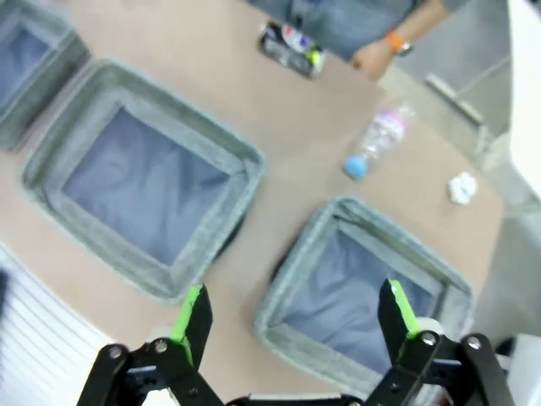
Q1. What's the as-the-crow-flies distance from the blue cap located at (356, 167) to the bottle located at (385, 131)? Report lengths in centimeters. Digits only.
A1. 8.0

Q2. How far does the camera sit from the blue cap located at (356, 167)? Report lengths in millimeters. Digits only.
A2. 443

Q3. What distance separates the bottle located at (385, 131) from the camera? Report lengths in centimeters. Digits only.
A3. 45.1

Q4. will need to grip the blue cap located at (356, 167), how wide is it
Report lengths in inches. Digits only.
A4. 1.4

